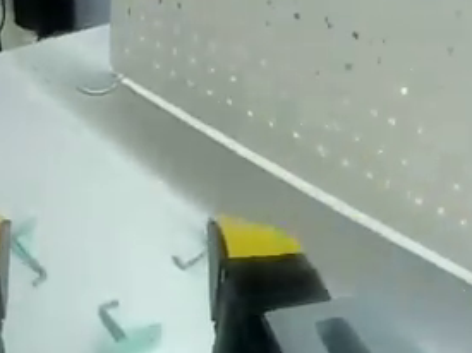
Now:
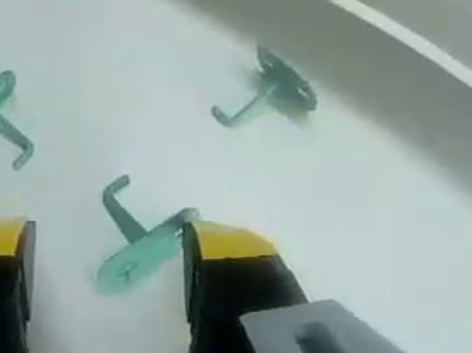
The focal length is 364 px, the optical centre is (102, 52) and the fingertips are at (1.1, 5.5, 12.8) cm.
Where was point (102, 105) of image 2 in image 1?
[98, 249]
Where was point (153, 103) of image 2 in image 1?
[135, 252]
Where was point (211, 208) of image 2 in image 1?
[174, 329]
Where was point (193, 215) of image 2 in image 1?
[160, 329]
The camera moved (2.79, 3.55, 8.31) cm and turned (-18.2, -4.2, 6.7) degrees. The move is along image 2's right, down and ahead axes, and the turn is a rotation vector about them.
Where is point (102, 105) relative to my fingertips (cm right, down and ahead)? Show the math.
Same point in image 1: (98, 249)
Lens distortion: too large to triangulate
Depth by eye ≈ 19.0 cm
Right of the camera = (x - centre x) * depth / focal length = (102 - 102) * 19.0 / 364 = 0.0 cm
Down from the camera = (y - centre y) * depth / focal length = (105 - 52) * 19.0 / 364 = 2.8 cm
From the fingertips = (right, down, depth) - fingertips = (0.0, 2.8, 19.0) - (1.1, 5.5, 12.8) = (-1.1, -2.7, 6.2) cm
Between the fingers? no
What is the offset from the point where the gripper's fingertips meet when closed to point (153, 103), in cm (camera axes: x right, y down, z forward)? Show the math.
Same point in image 1: (135, 252)
Lens distortion: too large to triangulate
Depth by eye ≈ 18.6 cm
Right of the camera = (x - centre x) * depth / focal length = (153 - 102) * 18.6 / 364 = 2.6 cm
Down from the camera = (y - centre y) * depth / focal length = (103 - 52) * 18.6 / 364 = 2.6 cm
From the fingertips = (right, down, depth) - fingertips = (2.6, 2.6, 18.6) - (1.1, 5.5, 12.8) = (1.5, -2.9, 5.8) cm
Between the fingers? no
